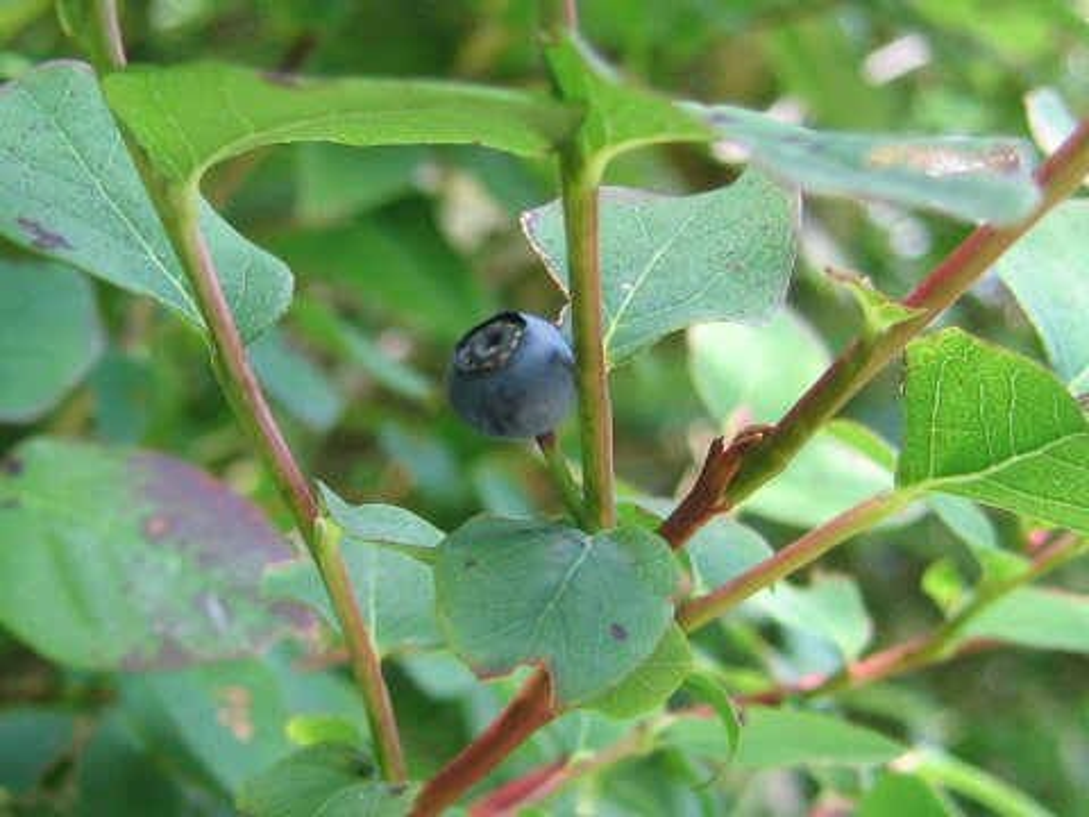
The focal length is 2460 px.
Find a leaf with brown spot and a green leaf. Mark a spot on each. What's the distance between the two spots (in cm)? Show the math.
Leaf with brown spot: at (554, 600), depth ≈ 16.1 cm
Green leaf: at (318, 116), depth ≈ 14.9 cm
Difference across the image ≈ 3.3 cm
Depth difference = 16.1 − 14.9 = 1.2 cm
Distance = √(difference across the image² + depth difference²) = √(3.3² + 1.2²) = 3.5 cm
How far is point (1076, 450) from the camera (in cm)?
17.1
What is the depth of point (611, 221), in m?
0.184
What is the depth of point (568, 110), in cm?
14.3
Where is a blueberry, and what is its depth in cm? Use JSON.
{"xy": [511, 375], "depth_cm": 16.8}
